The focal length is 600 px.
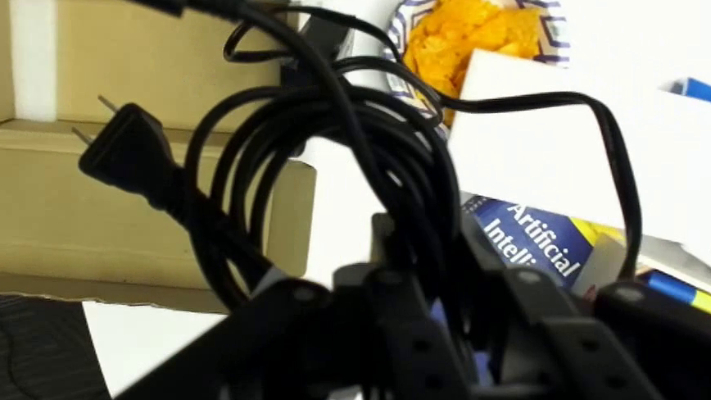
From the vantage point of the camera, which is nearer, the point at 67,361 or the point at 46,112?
the point at 46,112

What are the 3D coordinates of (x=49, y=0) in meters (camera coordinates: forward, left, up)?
(0.500, 0.265, 0.173)

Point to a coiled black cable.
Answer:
(307,117)

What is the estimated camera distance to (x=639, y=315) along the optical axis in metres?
0.118

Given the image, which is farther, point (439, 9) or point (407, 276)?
point (439, 9)

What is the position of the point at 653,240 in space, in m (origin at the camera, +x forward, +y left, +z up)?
(0.545, -0.257, -0.035)

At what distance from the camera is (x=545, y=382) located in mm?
99

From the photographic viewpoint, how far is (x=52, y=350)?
1450mm

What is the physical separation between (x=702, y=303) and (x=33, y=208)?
1.775 ft

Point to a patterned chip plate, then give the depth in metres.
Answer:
(416, 24), 0.505 metres

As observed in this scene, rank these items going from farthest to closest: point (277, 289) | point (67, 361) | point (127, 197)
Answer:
point (67, 361) → point (127, 197) → point (277, 289)

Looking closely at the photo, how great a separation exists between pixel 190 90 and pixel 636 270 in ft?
1.316

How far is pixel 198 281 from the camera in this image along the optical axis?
51.4cm

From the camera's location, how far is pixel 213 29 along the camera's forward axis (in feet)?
1.685

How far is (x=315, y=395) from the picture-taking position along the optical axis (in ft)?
0.404

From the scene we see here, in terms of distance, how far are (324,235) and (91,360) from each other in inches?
45.53

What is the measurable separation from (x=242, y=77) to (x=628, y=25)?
33.5cm

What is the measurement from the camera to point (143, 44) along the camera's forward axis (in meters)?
0.514

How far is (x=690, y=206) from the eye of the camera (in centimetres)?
52.1
